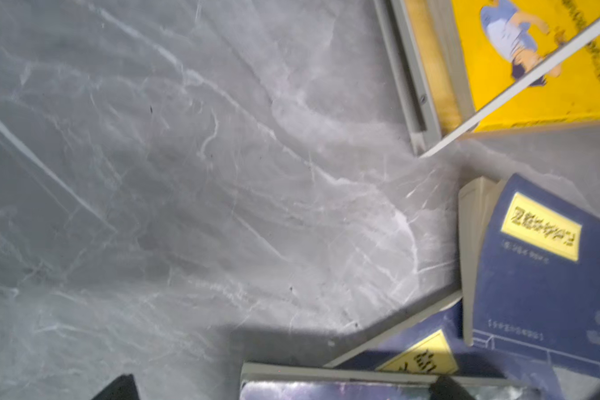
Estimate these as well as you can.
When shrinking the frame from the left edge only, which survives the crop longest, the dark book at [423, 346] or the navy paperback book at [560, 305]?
The navy paperback book.
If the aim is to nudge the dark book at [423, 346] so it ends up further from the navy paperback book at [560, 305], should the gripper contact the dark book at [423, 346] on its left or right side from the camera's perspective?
Right.
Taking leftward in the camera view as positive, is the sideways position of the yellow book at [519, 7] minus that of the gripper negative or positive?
Negative.
